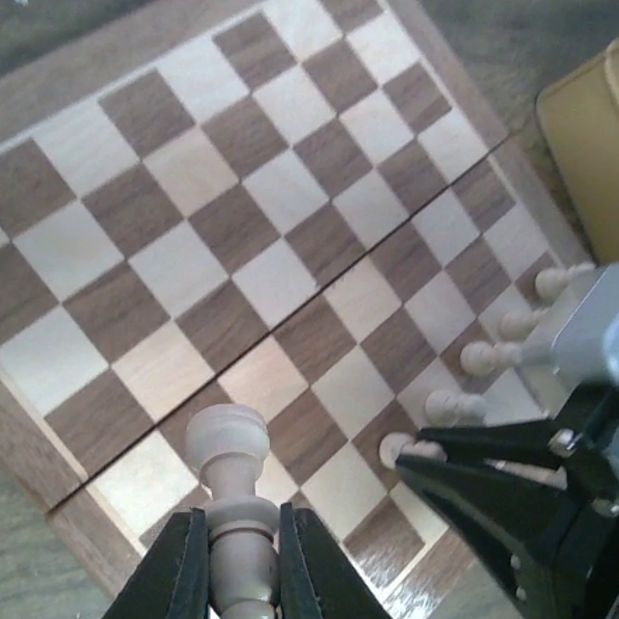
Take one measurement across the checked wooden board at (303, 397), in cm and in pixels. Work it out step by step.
True span ≈ 26.7 cm
Edges: (103, 81), (435, 606)
Span in the image = sqrt((435 - 103)^2 + (606 - 81)^2) = 621 px
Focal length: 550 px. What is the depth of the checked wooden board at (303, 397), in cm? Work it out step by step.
Depth = focal length * true span / span in the image = 550 * 26.7 / 621 = 23.6 cm
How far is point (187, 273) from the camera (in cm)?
22.4
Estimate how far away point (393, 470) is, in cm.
24.3
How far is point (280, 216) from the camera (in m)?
0.240
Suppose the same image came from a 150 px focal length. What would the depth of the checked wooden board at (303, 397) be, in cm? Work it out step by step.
Depth = focal length * true span / span in the image = 150 * 26.7 / 621 = 6.4 cm
